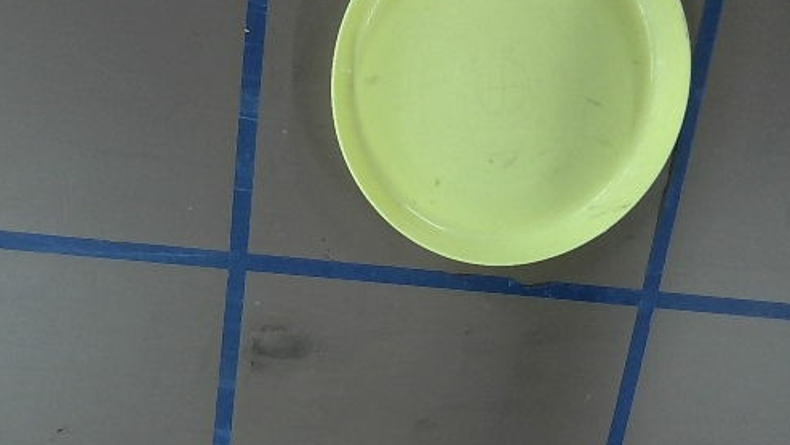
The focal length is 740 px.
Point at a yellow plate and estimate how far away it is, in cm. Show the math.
Position in the image: (510, 71)
Opposite edges: (331, 83), (688, 83)
Size in the image = 688 - 331 = 357 px
Physical size ≈ 18.5 cm
Depth = focal length * physical size / size in the image = 740 * 18.5 / 357 = 38.3 cm
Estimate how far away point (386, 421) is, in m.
0.44
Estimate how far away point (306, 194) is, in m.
0.40
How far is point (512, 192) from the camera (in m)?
0.40
